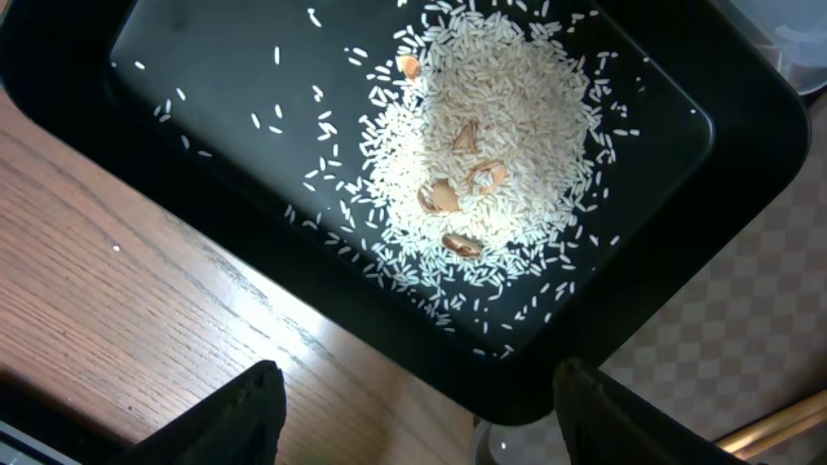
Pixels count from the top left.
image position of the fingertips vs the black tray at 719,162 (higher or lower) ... lower
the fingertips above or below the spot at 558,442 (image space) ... above
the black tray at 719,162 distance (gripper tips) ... 0.190 m
